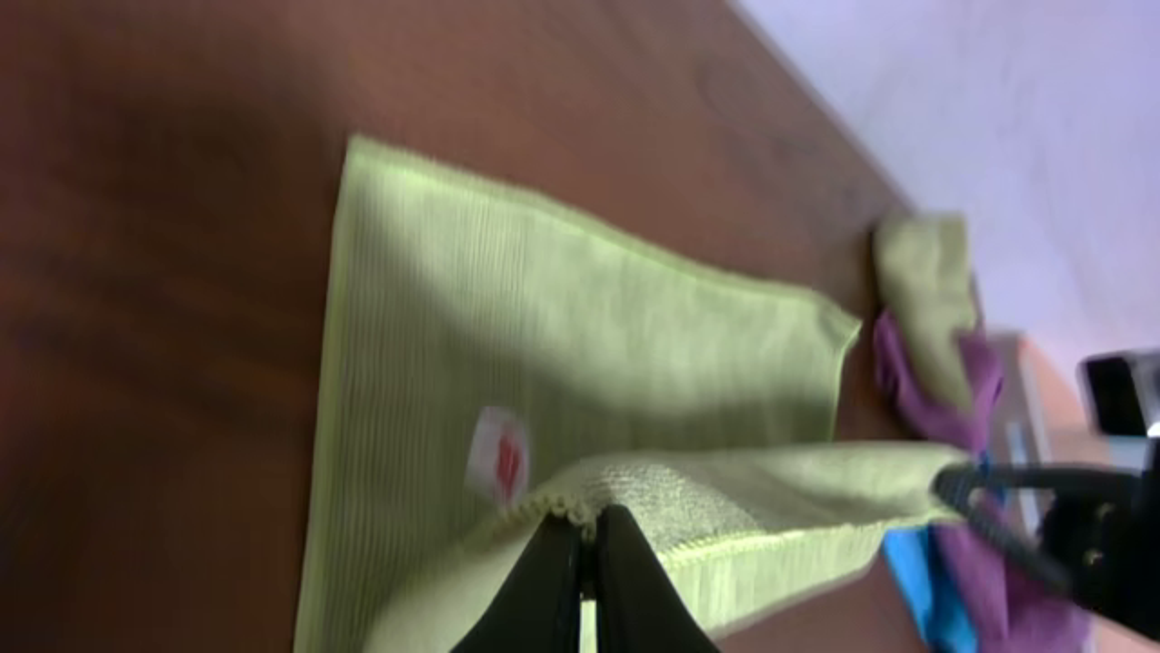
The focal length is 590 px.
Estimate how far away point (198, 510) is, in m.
0.138
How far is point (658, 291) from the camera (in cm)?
29.0
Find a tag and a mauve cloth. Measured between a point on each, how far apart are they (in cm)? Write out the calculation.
Tag: pixel (497, 459), depth ~ 20.2 cm
Mauve cloth: pixel (1024, 619), depth ~ 44.2 cm
Difference across the image ~ 40.4 cm
Depth difference = 44.2 - 20.2 = 24.0 cm
Distance = sqrt(difference across the image**2 + depth difference**2) = sqrt(40.4**2 + 24.0**2) = 47.0 cm
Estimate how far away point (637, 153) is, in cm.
30.4
